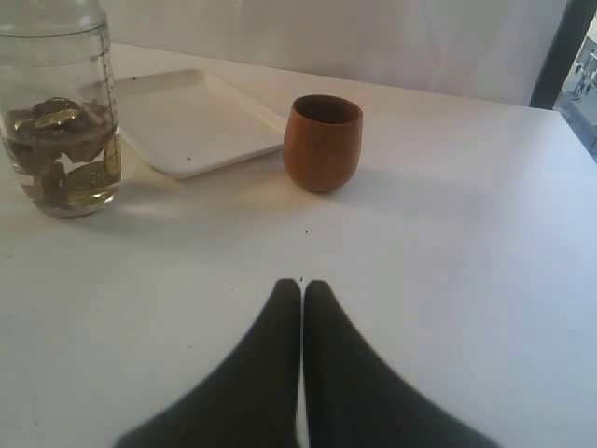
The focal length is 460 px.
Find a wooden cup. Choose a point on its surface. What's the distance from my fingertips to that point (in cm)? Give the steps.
Where the fingertips would meet: at (303, 333), depth ≈ 12.0 cm
Wooden cup: at (324, 130), depth ≈ 39.5 cm
Forward = object depth − fingertip depth = 39.5 − 12.0 = 27.5 cm
Right of the fingertips ≈ 2.1 cm
Down from the fingertips ≈ -9.7 cm
Total distance = √(forward² + right² + down²) = √(27.5² + 2.1² + (-9.7)²) = 29.2 cm
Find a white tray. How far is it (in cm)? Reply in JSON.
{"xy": [187, 120], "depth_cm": 54.0}
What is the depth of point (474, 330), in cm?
32.5
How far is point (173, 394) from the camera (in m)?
0.264
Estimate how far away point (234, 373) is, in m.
0.075
